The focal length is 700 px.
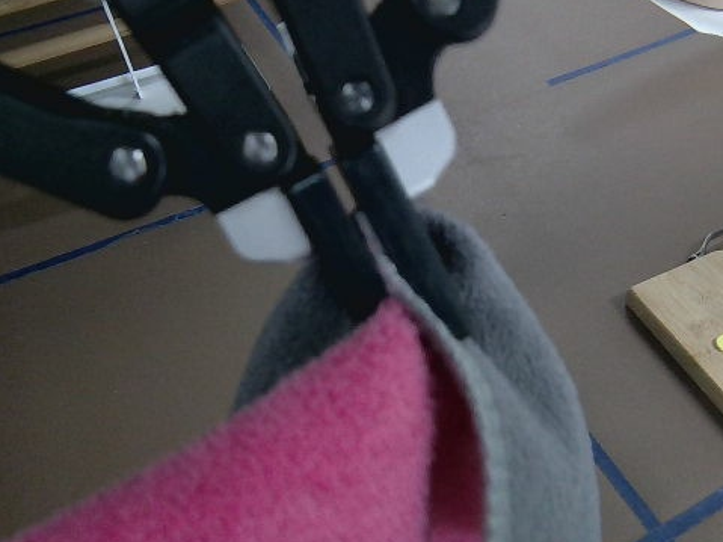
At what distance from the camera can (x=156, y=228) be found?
1.966 ft

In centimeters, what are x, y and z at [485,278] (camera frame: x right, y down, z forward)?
(2.6, 0.2, 14.4)

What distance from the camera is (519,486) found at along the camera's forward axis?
4.59 inches

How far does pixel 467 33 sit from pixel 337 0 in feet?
0.077

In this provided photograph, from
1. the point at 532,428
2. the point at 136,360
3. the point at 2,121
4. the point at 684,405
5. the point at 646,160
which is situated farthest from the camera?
the point at 646,160

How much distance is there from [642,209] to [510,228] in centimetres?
11.2

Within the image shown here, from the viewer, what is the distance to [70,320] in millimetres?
541

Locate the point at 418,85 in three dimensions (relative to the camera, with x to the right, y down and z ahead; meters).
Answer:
(0.010, -0.031, 0.115)

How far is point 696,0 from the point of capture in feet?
3.102

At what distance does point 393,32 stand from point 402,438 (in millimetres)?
66

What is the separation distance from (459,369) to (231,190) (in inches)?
1.93

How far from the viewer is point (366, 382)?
11.4 centimetres

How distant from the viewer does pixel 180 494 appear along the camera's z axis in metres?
0.100

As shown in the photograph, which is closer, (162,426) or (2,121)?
(2,121)

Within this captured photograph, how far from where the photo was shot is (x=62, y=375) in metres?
0.509

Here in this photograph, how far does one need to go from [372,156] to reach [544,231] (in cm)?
47.2

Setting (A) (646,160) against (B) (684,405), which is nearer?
(B) (684,405)

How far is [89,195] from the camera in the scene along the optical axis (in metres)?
0.110

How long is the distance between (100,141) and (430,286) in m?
0.059

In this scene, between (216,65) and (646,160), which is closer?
(216,65)

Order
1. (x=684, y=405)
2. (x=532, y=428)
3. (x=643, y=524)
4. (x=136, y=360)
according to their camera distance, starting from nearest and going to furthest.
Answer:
(x=532, y=428) → (x=643, y=524) → (x=684, y=405) → (x=136, y=360)

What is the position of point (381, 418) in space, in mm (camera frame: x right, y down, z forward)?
(3, 24, 112)

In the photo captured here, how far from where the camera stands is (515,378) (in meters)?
0.135
